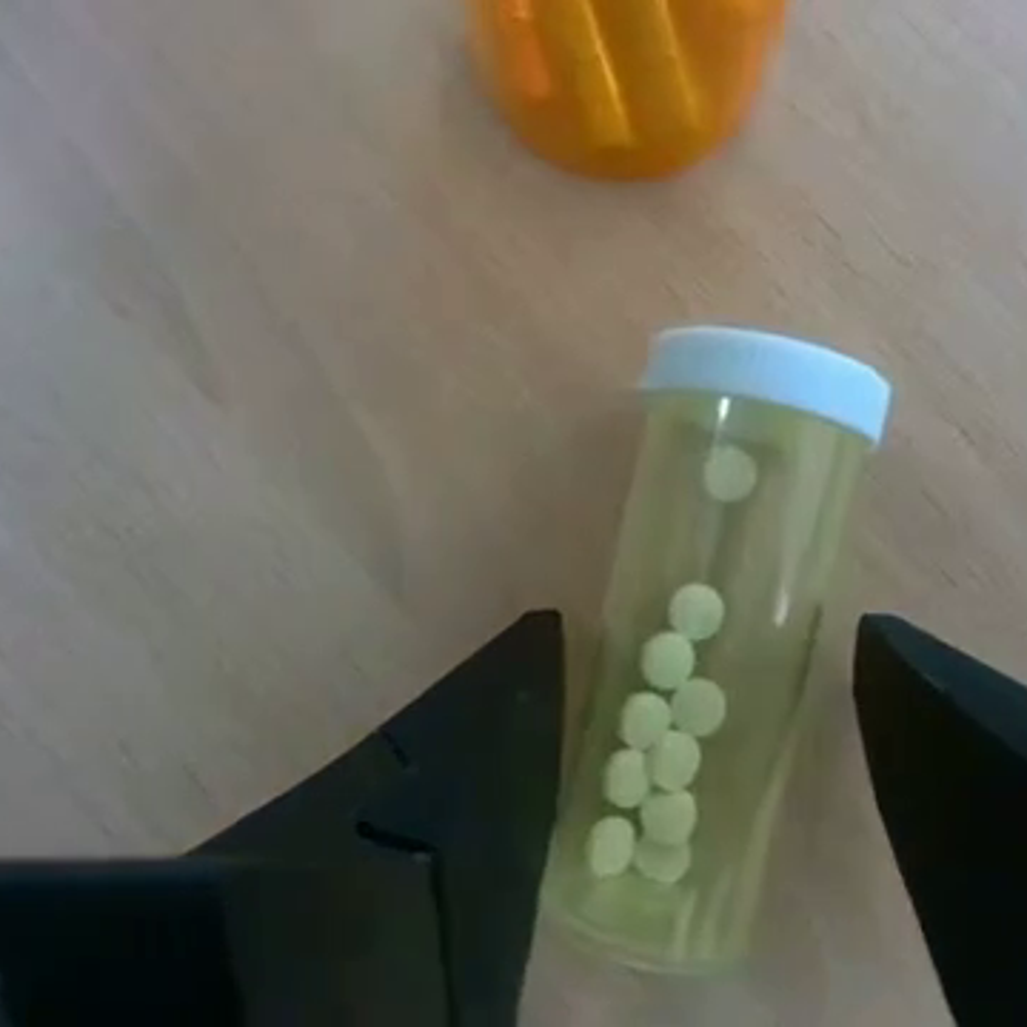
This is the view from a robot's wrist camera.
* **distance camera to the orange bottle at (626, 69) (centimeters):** 9.1
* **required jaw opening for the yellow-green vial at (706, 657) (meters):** 0.021
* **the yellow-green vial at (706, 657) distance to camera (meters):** 0.091
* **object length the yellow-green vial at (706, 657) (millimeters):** 63
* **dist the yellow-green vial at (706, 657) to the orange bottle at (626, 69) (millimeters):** 59
